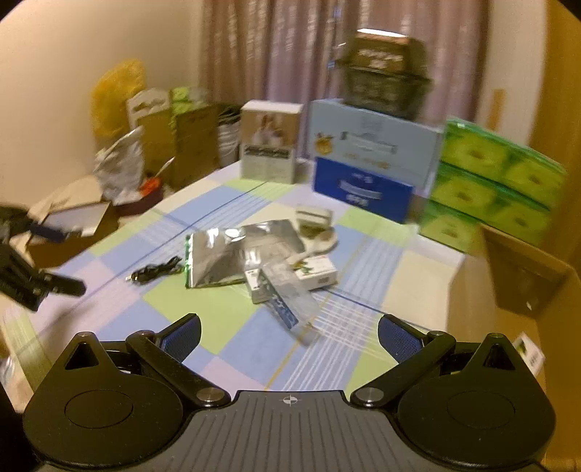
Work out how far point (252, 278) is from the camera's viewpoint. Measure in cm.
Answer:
It's about 35.2 centimeters away.
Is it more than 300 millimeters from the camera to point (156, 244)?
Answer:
yep
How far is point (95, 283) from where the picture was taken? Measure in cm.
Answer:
Its depth is about 33.7 centimeters.
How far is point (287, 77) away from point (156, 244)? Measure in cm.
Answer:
Estimated: 139.0 centimeters.
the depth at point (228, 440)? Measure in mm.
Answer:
It's roughly 40 millimeters from the lens.
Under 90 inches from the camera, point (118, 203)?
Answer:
yep
